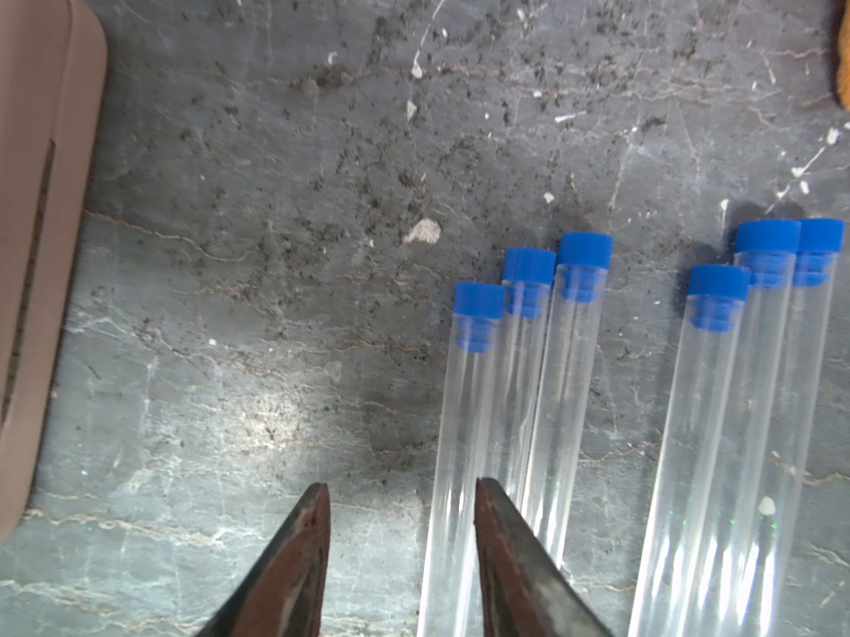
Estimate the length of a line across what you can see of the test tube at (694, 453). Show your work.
True size ≈ 2.1 cm
Edge pixels: (661, 447), (715, 457)
Size in the image = √((715 - 661)² + (457 - 447)²) = 55 px
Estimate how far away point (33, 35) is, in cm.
9.0
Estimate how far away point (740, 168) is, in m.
0.130
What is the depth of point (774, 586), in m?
0.137
